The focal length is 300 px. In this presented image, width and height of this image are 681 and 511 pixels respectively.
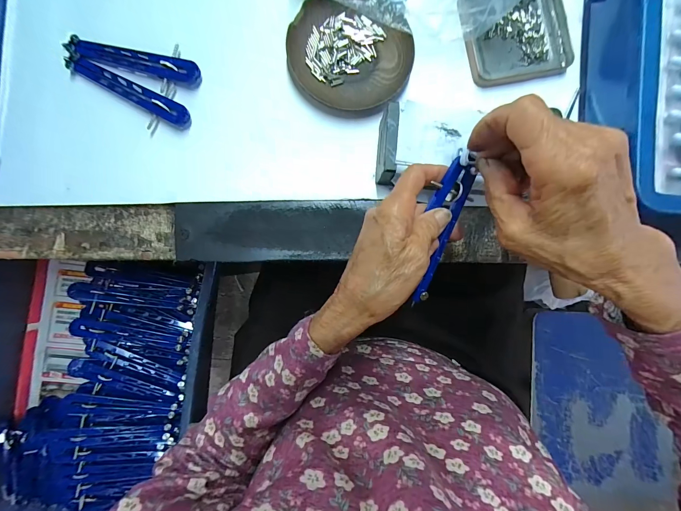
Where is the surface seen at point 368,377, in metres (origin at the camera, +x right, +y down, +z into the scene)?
(0.024, 0.106, 0.261)

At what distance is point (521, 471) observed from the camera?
20.1cm

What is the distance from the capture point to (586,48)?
30.1cm

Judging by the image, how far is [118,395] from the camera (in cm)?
38.6

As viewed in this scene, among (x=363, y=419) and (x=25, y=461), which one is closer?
(x=363, y=419)

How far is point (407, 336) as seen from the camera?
375 millimetres

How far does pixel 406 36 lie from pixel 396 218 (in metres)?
0.205

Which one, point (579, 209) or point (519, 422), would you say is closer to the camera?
point (579, 209)

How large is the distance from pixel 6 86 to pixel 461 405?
1.608 ft

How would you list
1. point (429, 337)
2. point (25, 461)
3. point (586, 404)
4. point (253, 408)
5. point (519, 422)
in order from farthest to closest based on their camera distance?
point (586, 404), point (25, 461), point (429, 337), point (519, 422), point (253, 408)

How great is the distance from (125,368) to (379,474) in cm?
35.9

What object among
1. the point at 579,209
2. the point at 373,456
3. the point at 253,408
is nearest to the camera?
the point at 579,209

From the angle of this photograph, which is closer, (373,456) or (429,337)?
(373,456)

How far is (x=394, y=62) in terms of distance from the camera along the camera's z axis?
285 mm

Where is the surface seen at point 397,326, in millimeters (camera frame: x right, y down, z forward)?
(71, 88, 374)

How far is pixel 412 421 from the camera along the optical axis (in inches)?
8.90

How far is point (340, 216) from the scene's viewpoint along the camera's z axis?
272 millimetres

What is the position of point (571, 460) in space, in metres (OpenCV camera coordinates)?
(0.660, 0.585, 0.860)

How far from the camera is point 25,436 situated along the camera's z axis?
16.87 inches

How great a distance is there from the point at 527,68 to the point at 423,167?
202 mm

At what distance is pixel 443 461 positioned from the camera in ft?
0.652

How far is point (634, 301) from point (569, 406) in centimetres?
94.7

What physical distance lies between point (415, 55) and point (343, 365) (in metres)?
0.293
